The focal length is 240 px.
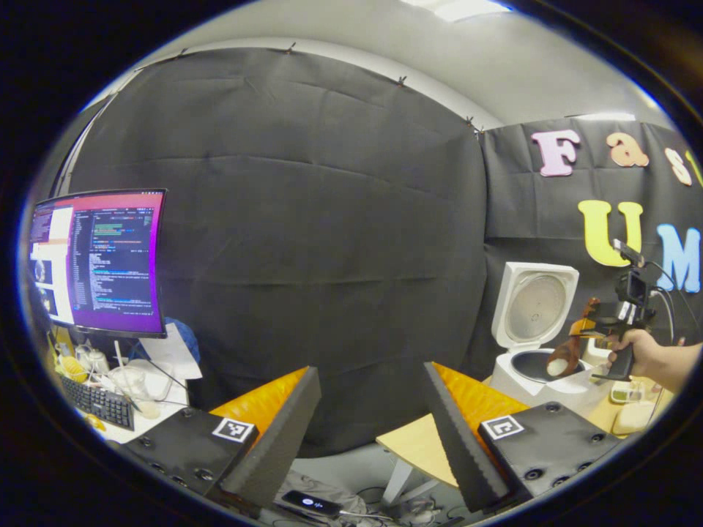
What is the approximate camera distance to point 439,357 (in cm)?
107.2

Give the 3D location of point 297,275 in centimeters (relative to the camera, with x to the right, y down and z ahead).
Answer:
(-16.6, 4.2, 70.6)

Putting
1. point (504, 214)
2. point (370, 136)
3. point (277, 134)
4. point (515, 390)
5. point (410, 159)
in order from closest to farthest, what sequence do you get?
point (515, 390) < point (277, 134) < point (370, 136) < point (410, 159) < point (504, 214)

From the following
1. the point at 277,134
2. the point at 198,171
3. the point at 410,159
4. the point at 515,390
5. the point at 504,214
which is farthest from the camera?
the point at 504,214

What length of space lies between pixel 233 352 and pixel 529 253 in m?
1.375

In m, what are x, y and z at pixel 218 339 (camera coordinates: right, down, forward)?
(-0.412, 0.260, 0.602)

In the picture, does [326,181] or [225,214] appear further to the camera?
[326,181]

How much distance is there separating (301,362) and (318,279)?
34.2 centimetres

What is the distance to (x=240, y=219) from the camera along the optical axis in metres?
0.599

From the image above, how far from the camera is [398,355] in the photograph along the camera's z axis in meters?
0.959

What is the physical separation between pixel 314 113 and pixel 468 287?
118.3 cm

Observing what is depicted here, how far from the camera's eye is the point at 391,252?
0.895m

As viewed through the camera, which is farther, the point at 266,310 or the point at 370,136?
the point at 370,136

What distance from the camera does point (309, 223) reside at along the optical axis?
2.325 ft

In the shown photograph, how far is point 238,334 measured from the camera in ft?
2.065

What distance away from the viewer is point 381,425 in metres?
0.953

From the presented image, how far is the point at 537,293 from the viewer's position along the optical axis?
1.627ft

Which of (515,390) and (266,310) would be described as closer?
(515,390)

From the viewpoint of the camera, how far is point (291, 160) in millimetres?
652

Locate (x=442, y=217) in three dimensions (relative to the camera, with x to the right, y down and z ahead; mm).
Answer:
(431, -254, 1033)

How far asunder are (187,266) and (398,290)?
771 mm

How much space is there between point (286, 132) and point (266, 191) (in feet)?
0.806

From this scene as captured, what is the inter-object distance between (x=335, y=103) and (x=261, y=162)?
42.8cm
